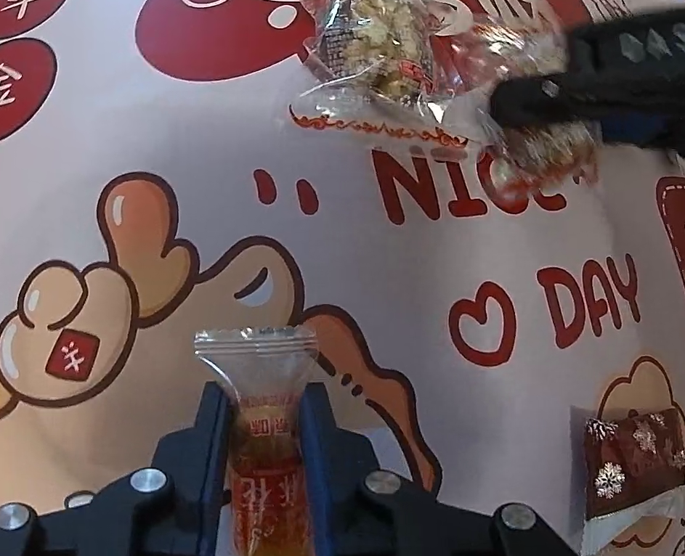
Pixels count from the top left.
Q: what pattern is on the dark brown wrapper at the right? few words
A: White snowflakes
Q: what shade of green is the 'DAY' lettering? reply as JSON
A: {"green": false, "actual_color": "red"}
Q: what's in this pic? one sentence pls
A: A gripper holds a clear packet with orange-red contents over a cartoon-printed surface, with other wrapped snacks and a second dark gripper nearby.
Q: Camera distance of the point at x=269, y=451?
A: In this image, the depth of the point at x=269, y=451 is roughly 103 mm.
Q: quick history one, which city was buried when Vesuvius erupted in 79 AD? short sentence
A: Pompeii was buried by the eruption, along with nearby towns like Herculaneum.
